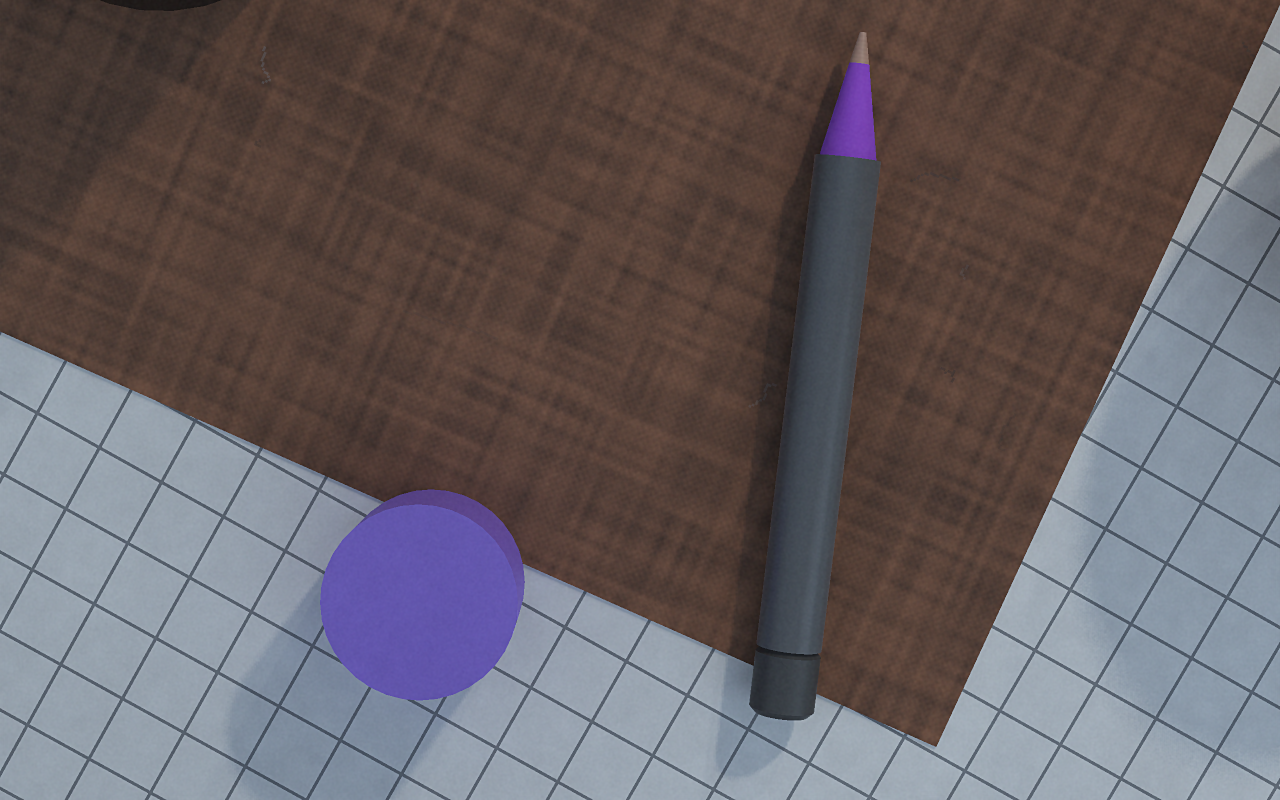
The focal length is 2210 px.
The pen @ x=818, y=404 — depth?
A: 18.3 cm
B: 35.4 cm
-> B
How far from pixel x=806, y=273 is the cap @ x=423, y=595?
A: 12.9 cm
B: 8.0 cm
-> B
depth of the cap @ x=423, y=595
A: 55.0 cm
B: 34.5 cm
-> B
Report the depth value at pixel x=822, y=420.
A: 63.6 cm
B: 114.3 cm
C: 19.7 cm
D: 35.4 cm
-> D
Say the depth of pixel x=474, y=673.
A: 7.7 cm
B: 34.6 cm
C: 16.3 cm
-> B
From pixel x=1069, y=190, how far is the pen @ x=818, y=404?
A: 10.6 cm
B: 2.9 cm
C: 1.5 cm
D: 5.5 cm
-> D
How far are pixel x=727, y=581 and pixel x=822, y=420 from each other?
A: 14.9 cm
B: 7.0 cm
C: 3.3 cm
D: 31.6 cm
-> C
